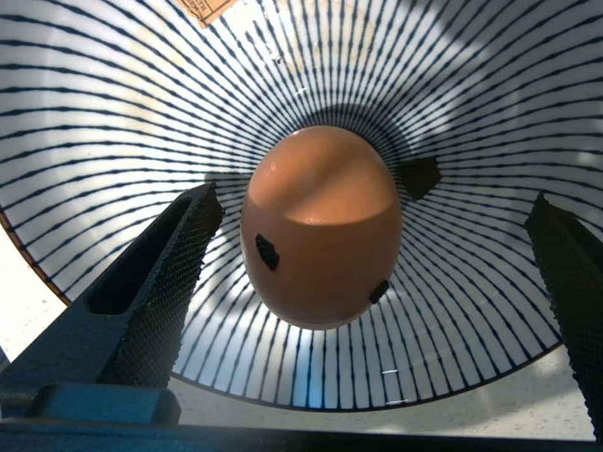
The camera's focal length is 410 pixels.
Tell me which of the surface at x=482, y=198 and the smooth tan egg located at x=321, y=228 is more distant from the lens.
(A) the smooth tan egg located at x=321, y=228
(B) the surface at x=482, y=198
B

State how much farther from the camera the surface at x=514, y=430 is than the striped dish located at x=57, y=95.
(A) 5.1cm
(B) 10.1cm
B

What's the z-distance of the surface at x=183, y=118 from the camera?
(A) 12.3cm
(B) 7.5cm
A

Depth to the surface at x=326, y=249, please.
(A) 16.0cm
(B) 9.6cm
B

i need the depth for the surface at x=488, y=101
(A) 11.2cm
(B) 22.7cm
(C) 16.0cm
A

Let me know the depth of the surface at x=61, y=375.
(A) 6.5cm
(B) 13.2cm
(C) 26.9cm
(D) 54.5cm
A

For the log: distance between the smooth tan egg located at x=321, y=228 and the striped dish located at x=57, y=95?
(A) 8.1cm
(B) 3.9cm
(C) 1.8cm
A

